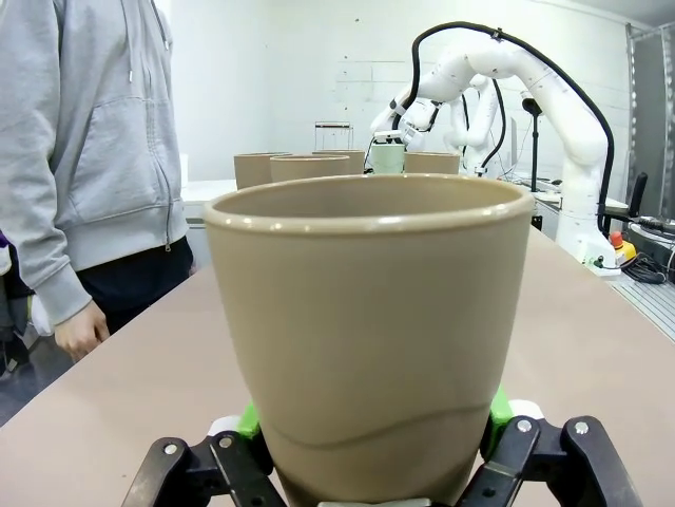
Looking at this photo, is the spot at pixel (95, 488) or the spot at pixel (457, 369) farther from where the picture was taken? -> the spot at pixel (95, 488)
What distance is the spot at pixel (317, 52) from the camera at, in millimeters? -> 3332 mm
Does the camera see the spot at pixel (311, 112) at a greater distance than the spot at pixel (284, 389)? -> yes
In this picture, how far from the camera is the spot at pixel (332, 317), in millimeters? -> 61 mm
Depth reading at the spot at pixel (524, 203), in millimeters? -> 66 mm
